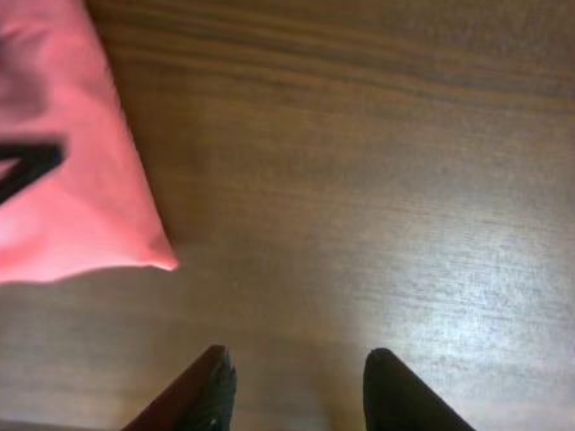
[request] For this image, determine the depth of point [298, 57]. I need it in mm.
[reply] 238
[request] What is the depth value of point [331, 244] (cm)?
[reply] 28.0
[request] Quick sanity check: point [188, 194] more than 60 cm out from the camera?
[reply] nope
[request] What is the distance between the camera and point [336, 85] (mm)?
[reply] 242
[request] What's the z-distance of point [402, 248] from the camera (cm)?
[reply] 27.9
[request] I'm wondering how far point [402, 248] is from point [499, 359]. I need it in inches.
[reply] 4.9
